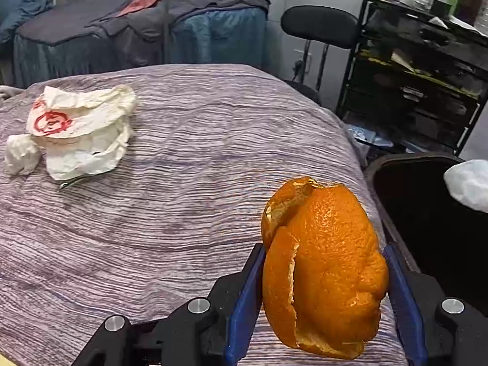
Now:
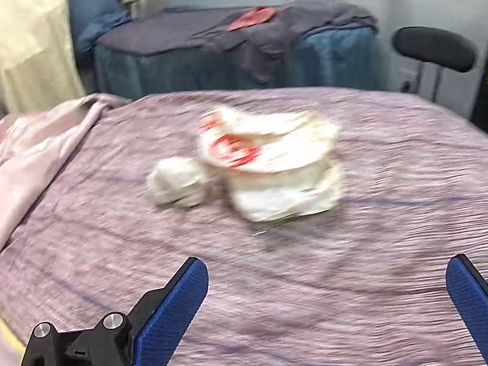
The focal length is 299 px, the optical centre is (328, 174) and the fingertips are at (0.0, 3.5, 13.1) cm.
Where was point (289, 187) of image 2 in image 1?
[84, 151]
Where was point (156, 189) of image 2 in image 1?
[8, 162]
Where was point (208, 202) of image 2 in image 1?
[39, 170]
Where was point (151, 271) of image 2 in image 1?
out of view
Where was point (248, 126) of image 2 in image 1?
[66, 102]
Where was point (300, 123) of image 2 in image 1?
[111, 96]
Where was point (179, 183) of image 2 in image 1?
[19, 155]
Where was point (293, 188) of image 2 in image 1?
[86, 152]
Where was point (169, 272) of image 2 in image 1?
[5, 227]
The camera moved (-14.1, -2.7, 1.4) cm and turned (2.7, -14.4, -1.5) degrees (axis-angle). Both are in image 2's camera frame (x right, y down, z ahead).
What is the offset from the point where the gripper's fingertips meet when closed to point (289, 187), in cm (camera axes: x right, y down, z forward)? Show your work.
Same point in image 1: (84, 151)
Lens distortion: too large to triangulate
Depth by eye ≈ 25.1 cm
Right of the camera = (x - centre x) * depth / focal length = (289 - 328) * 25.1 / 299 = -3.3 cm
Down from the camera = (y - centre y) * depth / focal length = (187 - 174) * 25.1 / 299 = 1.1 cm
Offset = (right, down, depth) - fingertips = (-3.3, 1.1, 25.1) - (0.0, 3.5, 13.1) = (-3.3, -2.4, 12.0) cm
Is that point where the fingertips would close? no
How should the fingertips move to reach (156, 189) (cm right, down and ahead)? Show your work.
Same point in image 1: (8, 162)
Lens distortion: too large to triangulate
Depth by eye ≈ 25.9 cm
Right of the camera ≈ -17.0 cm
Down from the camera ≈ 1.5 cm
Offset = (right, down, depth) - fingertips = (-17.0, 1.5, 25.9) - (0.0, 3.5, 13.1) = (-17.0, -2.0, 12.8) cm
Is that point where the fingertips would close? no
